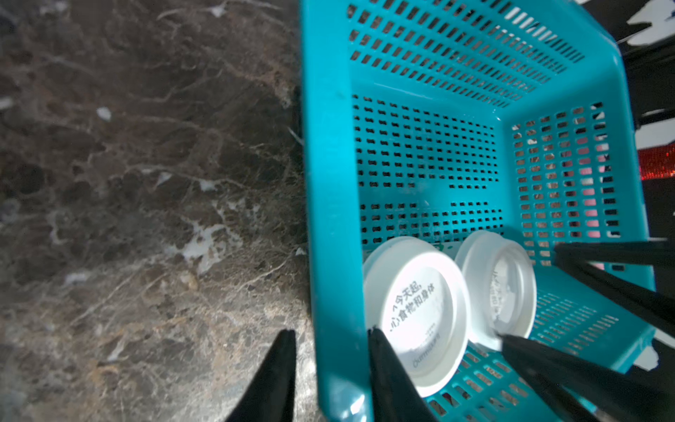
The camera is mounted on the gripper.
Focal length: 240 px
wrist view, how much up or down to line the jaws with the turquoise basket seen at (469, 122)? up: 4.2 cm
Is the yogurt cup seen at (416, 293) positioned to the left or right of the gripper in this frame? right
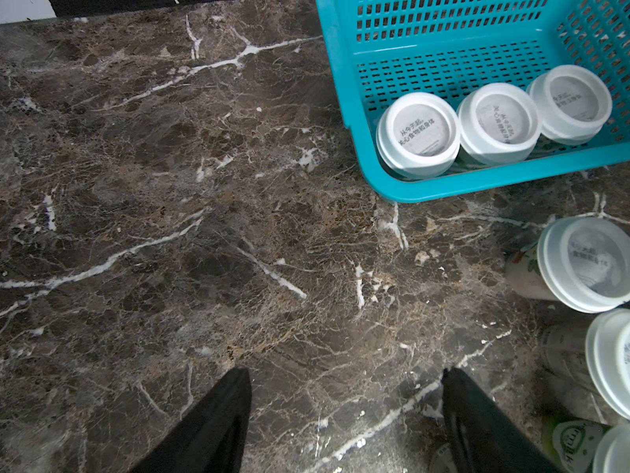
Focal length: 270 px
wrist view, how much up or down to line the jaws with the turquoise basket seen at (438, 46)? up: 13.1 cm
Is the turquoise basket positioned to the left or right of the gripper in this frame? right
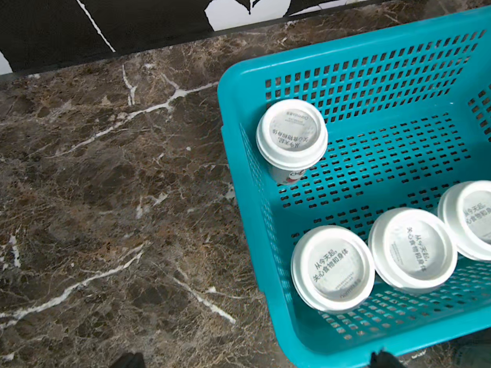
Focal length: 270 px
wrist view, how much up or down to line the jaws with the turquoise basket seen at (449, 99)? up: 5.5 cm
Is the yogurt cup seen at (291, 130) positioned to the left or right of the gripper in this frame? right
